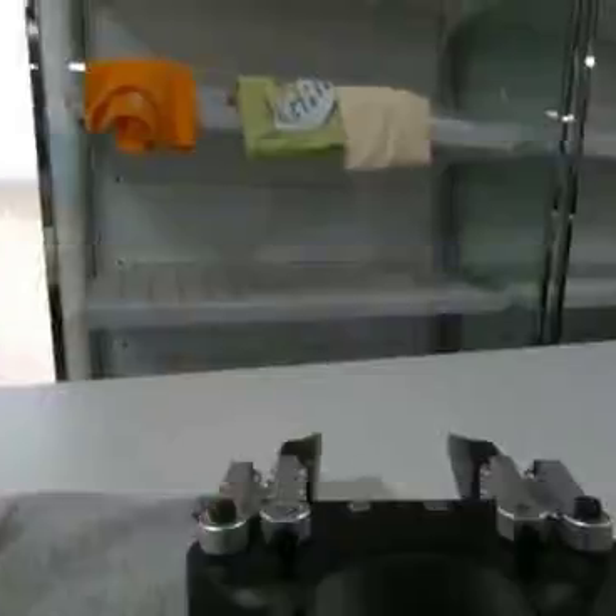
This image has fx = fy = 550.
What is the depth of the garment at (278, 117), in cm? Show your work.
Physical size ≈ 18.7 cm
Edge pixels: (241, 117), (340, 117)
Apparent size = 340 − 241 = 99 px
Depth = focal length × physical size / apparent size = 550 × 18.7 / 99 = 103.9 cm
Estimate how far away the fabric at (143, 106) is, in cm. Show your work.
Physical size ≈ 18.1 cm
Edge pixels: (86, 106), (196, 106)
Apparent size = 196 − 86 = 110 px
Depth = focal length × physical size / apparent size = 550 × 18.1 / 110 = 90.5 cm
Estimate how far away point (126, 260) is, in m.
1.342
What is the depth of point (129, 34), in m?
1.271
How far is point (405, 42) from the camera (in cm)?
147.9
